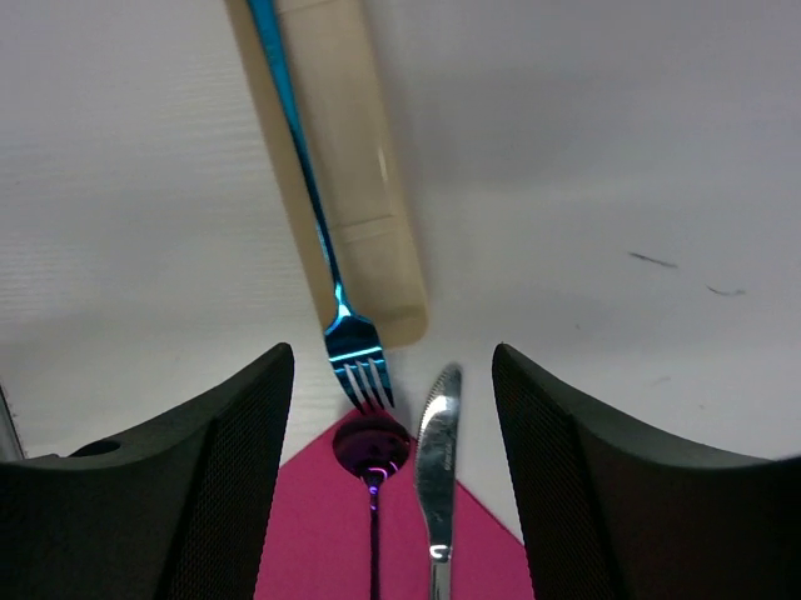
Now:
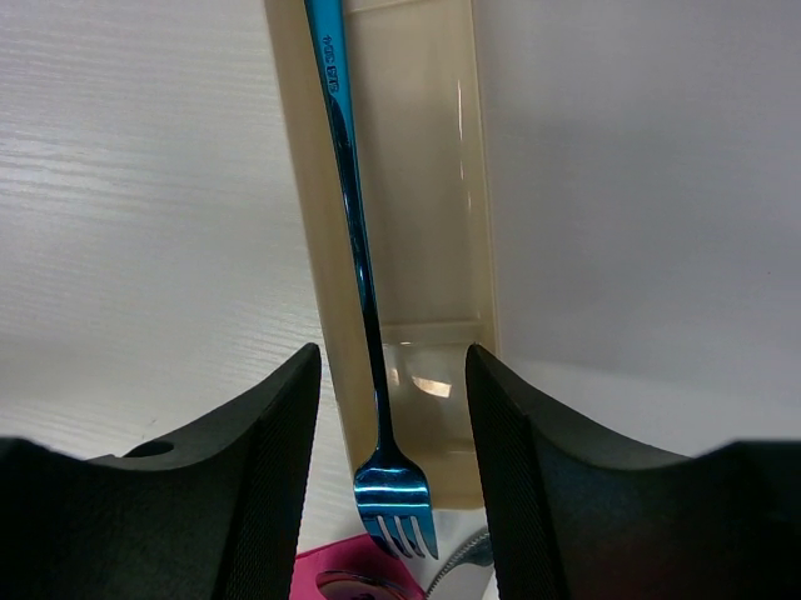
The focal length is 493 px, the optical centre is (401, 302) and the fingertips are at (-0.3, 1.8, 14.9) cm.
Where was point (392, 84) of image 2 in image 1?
[314, 64]
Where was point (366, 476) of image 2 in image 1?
[332, 335]
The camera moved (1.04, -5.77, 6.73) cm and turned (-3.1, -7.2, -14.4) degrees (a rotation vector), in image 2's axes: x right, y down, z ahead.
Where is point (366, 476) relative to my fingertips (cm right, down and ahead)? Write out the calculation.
Match in image 1: (332, 335)
Lens distortion: small
With the camera's turn undone = (332, 335) rotated by (3.1, 7.2, 14.4) degrees = (391, 298)
Shift in y = 298 - 476 = -178 px
Pixels from centre = 298 - 302 = -4 px
Depth = (focal length * move down - pixels from centre * move ahead) / shift = (493 * (-5.77) - (-4) * 6.73) / (-178) = (-2844.61 - (-26.92)) / (-178) = -2817.69 / (-178) = 15.8 cm
Right of the camera = (x - centre x) * depth / focal length = (366 - 401) * 15.8 / 493 = -1.1 cm
Down from the camera = (y - centre y) * depth / focal length = (476 - 302) * 15.8 / 493 = 5.6 cm
Offset = (right, down, depth) - fingertips = (-1.1, 5.6, 15.8) - (-0.3, 1.8, 14.9) = (-0.8, 3.8, 0.9) cm
Is that point where the fingertips would close? no
